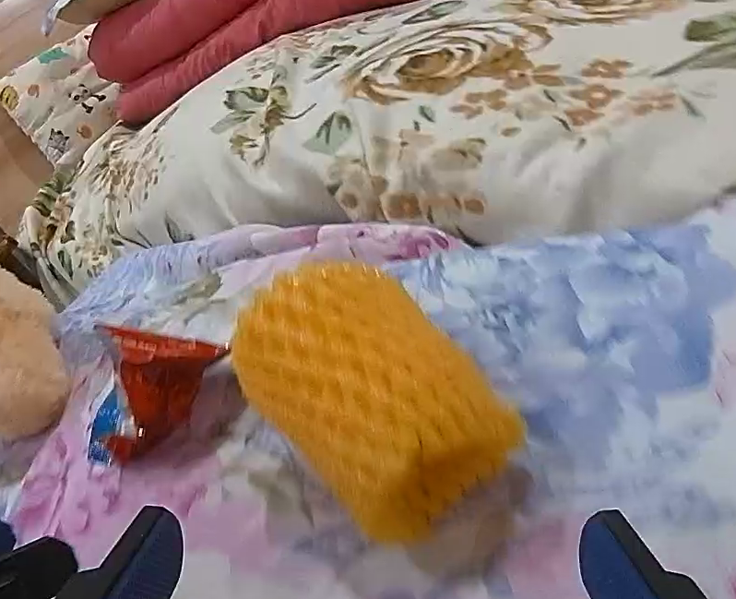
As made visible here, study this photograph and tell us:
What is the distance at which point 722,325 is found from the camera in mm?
163

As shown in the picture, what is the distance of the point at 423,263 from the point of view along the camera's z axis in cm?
25.5

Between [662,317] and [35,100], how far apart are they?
1126mm

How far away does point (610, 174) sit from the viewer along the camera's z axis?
27.5 centimetres

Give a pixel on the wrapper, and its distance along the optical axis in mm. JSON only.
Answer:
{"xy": [153, 386], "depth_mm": 220}

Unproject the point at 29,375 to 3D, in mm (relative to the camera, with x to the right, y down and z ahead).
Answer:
(-188, 37, 273)

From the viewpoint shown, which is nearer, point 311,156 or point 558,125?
point 558,125

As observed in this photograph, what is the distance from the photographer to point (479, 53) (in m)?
0.391

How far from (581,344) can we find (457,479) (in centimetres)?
7.1

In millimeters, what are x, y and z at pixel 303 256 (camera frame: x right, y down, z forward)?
(-34, -24, 305)

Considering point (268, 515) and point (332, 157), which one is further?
point (332, 157)

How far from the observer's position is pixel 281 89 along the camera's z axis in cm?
50.6

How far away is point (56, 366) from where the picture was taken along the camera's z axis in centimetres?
29.6

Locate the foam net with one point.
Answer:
(374, 400)

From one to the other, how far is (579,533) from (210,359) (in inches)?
6.49

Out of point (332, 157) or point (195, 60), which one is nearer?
point (332, 157)

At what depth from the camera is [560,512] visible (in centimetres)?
14.1

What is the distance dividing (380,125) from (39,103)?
88.3 cm

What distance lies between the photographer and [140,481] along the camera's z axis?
8.64 inches
